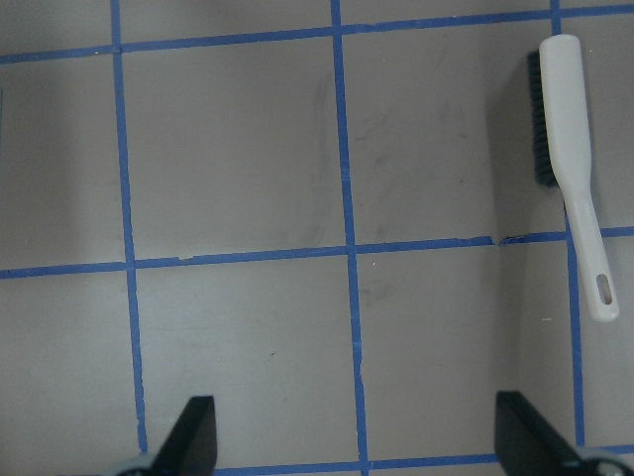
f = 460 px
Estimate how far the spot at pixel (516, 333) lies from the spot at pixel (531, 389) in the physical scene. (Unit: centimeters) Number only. 6.4
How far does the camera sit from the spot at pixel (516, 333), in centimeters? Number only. 50.2
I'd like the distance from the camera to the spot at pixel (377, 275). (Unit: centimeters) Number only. 50.5
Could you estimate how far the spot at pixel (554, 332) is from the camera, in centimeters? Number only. 50.1
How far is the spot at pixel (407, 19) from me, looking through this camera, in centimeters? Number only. 50.0
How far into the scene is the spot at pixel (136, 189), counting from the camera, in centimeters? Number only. 51.0
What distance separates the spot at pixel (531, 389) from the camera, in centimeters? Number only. 50.3
